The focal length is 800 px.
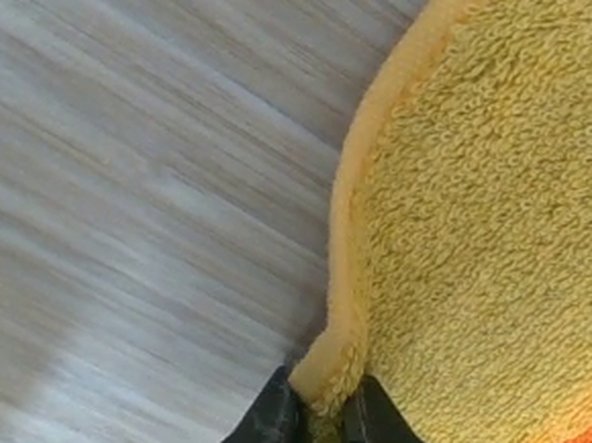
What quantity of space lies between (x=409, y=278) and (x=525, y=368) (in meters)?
0.031

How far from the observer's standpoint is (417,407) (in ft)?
0.492

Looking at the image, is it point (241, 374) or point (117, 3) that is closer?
point (117, 3)

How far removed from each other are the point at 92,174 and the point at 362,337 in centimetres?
5.3

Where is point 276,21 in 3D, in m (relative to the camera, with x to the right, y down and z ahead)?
(-0.003, -0.029, 0.119)

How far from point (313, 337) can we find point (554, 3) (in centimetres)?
6.9

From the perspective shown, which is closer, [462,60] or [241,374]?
[462,60]

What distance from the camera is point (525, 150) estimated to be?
4.98 inches

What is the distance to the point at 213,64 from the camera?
0.122 m

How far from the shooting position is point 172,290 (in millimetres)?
141

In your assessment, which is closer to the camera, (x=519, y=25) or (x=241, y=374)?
(x=519, y=25)

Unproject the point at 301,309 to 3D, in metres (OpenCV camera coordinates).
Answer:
(0.001, 0.016, 0.142)

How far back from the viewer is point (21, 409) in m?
0.155

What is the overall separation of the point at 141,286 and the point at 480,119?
0.064m

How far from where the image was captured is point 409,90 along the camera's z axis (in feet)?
0.400

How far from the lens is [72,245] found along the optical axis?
0.138m

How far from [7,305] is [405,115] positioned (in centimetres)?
7.7

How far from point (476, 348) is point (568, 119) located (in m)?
0.045

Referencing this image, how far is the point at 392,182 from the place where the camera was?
0.129 metres

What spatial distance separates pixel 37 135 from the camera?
128mm

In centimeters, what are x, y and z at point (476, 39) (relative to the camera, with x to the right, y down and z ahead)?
(2.7, -2.6, 11.9)
